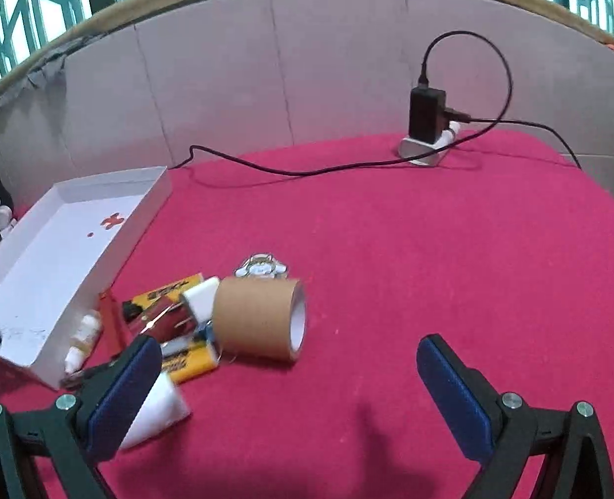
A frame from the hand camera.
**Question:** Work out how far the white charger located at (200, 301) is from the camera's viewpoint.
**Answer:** approximately 20.2 cm

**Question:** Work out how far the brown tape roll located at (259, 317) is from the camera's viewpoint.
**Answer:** approximately 16.6 cm

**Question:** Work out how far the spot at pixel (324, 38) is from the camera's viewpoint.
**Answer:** approximately 34.9 cm

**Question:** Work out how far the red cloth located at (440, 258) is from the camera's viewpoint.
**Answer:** approximately 24.6 cm

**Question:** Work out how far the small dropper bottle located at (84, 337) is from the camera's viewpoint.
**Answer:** approximately 19.7 cm

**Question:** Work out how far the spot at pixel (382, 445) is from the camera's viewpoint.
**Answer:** approximately 14.3 cm

